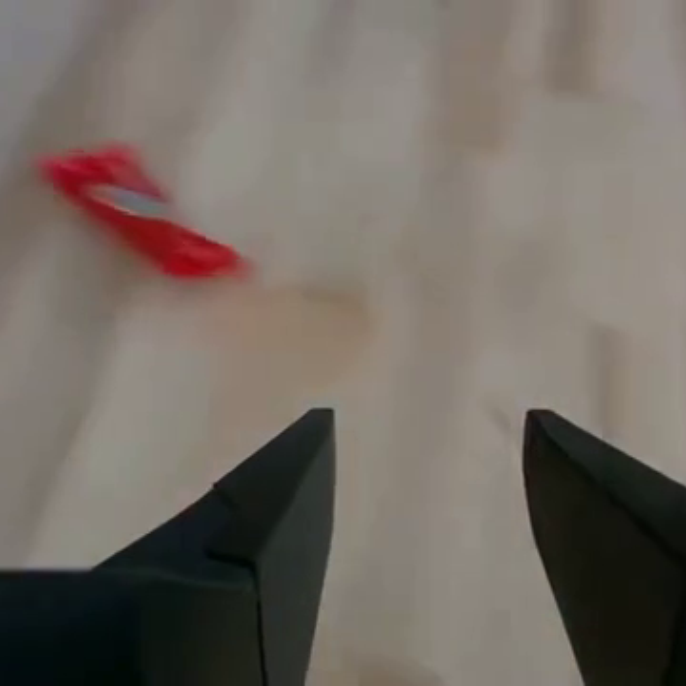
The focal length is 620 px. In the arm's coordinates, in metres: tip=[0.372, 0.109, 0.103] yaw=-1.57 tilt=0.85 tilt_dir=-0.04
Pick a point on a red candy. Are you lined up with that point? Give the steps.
Red candy: at (98, 178)
Going straight down, the gripper lands at: (402, 549)
Gap right in the image ≈ -0.117 m
Gap up in the image ≈ 0.129 m
Image right, in the arm's axes = (cos(yaw), sin(yaw)) = (cos(-1.57), sin(-1.57)) = (0.001, -1.000)
Image up, in the arm's axes = (-sin(yaw), cos(yaw)) = (1.000, 0.001)
Move = gap right × image right + gap up × image up = -0.117 × (0.001, -1.000) + 0.129 × (1.000, 0.001) = (0.129, 0.117) m
Target = tip + move = (0.372, 0.109) + (0.129, 0.117) = (0.501, 0.226) m
Distance to move = √(0.129² + 0.117²) = 0.174 m
Lined up (within 0.02 m)? 0.174 ≥ 0.02, so no
